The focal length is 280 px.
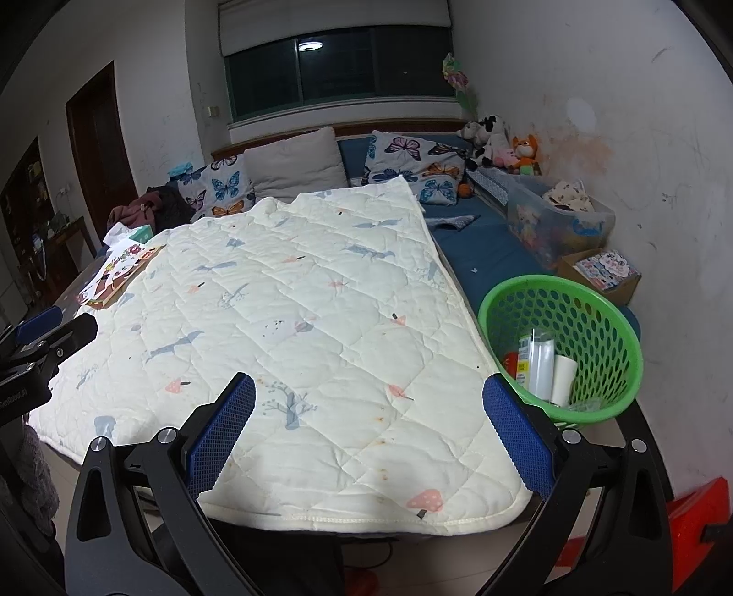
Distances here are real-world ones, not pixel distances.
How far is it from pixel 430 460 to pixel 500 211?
1361mm

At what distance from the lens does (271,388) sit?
256mm

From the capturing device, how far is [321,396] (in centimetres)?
24.6

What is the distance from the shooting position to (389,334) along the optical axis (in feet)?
0.991

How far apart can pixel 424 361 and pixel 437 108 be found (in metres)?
2.449

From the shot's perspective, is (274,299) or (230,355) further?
(274,299)

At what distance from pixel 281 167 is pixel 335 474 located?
5.551ft

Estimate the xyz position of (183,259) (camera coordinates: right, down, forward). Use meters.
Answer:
(-0.407, -0.081, 0.521)

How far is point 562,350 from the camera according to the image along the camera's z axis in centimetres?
43.7

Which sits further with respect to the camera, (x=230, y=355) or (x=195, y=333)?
(x=195, y=333)

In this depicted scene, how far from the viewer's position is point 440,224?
3.920 feet

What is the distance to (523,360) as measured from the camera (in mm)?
388

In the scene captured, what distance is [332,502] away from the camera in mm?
166

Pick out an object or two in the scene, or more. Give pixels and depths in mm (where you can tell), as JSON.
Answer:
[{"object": "cream quilt", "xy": [298, 298], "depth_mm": 368}, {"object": "clear storage bin", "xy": [558, 215]}, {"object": "cardboard box", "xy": [604, 271], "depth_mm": 695}, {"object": "white paper roll", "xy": [562, 375], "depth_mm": 386}, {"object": "green perforated basket", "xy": [591, 293], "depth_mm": 363}, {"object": "clear wrapper", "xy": [541, 366]}]

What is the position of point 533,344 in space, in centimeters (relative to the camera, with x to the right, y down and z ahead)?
(25.8, 7.7, 38.6)

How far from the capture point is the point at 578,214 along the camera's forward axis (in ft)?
2.316

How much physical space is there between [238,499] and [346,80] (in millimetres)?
2719

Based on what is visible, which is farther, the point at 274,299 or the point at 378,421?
the point at 274,299
